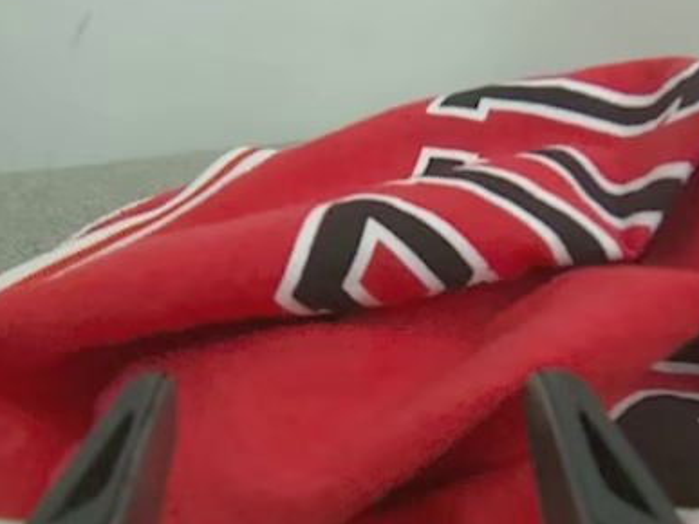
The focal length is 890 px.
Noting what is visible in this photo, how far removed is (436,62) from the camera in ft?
2.031

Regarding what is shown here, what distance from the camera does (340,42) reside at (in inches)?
22.47

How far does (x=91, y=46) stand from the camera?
18.92 inches

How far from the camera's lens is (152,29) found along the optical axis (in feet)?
1.631
